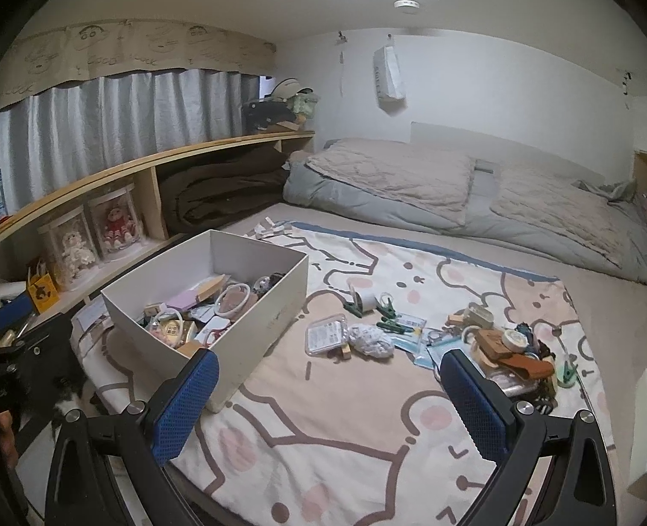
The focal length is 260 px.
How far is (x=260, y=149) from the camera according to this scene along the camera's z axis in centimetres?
105.8

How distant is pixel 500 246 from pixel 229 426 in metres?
0.987

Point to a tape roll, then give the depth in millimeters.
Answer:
(512, 338), 348 millimeters

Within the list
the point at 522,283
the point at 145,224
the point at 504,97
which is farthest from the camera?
the point at 504,97

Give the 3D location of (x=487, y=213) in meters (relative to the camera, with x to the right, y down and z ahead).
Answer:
(0.621, -0.197, 0.857)

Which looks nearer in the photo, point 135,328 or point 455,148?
point 135,328

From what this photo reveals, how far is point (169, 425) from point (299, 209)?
1.063 m

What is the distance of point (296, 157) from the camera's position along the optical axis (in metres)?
1.165

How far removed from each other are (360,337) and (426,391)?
0.438 ft

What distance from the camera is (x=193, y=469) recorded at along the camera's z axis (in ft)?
0.722

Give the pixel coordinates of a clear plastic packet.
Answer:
(326, 333)

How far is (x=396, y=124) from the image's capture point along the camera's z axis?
1211 mm

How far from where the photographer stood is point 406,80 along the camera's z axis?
42.00 inches

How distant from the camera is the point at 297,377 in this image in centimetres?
36.8

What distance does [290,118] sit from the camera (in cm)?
122.7

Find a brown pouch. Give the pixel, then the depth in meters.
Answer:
(525, 361), 0.285 meters

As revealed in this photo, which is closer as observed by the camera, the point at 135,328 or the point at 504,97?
the point at 135,328

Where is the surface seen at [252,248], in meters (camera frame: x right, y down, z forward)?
(-0.150, -0.030, 0.544)

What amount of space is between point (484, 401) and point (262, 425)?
305mm

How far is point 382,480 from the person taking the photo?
215 millimetres
